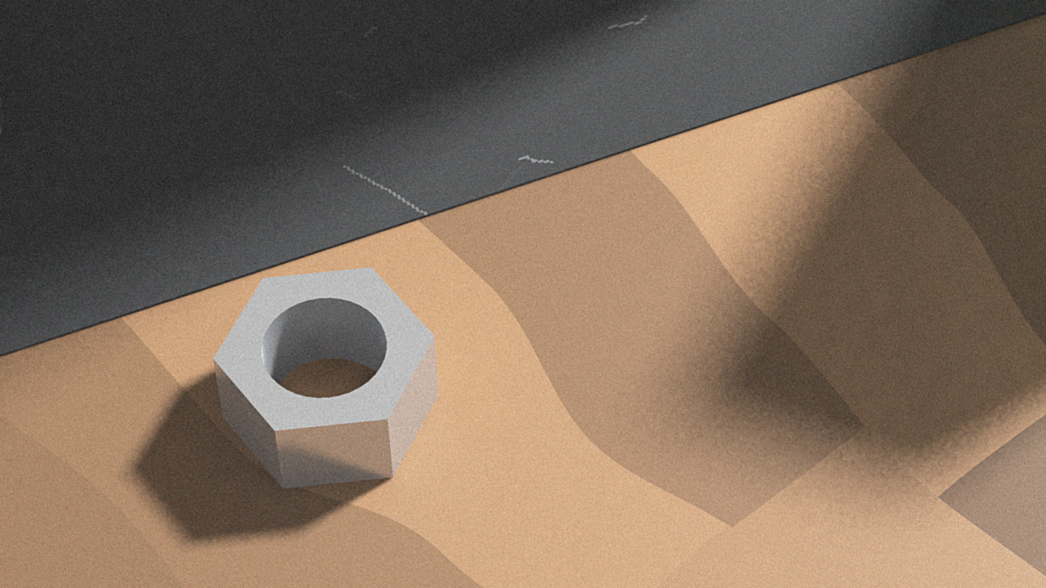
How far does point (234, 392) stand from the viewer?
489 mm

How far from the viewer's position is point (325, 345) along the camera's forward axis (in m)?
0.51

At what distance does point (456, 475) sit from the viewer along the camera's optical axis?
19.49 inches

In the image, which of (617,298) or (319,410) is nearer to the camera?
(319,410)

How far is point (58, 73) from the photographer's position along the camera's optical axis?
0.55 metres

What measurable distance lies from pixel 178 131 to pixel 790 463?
132 millimetres

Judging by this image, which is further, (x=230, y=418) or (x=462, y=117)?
(x=462, y=117)

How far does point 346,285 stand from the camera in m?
0.50

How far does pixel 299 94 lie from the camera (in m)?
0.55

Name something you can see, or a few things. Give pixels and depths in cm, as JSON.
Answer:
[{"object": "nut", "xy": [319, 331], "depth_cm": 50.4}]

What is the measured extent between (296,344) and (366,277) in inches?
0.68

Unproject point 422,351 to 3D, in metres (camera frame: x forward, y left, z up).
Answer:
(0.490, 0.017, -0.010)

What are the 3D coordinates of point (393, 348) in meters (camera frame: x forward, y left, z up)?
(0.490, 0.022, -0.009)

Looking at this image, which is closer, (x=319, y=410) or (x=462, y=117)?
(x=319, y=410)

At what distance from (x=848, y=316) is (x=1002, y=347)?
0.089ft

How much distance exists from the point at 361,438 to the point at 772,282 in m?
0.08

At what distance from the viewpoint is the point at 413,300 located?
0.52m

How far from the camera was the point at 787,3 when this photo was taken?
0.56 metres
